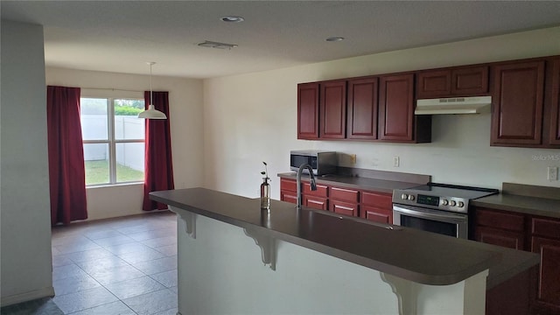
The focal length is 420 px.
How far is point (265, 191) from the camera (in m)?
2.627
